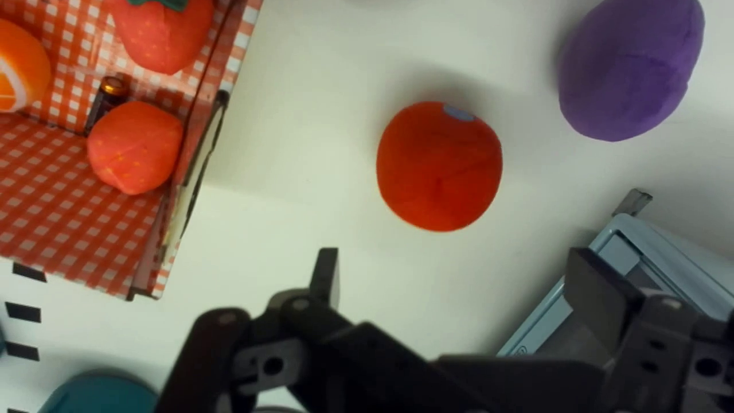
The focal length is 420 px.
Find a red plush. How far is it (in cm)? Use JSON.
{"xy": [440, 167], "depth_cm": 22.6}
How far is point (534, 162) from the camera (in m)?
0.299
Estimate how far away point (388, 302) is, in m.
0.362
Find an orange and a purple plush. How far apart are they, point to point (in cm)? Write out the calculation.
Orange: pixel (20, 66), depth ≈ 23.0 cm
Purple plush: pixel (632, 69), depth ≈ 21.4 cm
Offset across the image ≈ 32.4 cm
Depth offset = 23.0 - 21.4 = 1.6 cm
Distance = sqrt(offset across the image^2 + depth offset^2) = sqrt(32.4^2 + 1.6^2) = 32.4 cm
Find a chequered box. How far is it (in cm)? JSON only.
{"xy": [45, 212], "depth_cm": 23.5}
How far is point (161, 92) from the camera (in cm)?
26.7
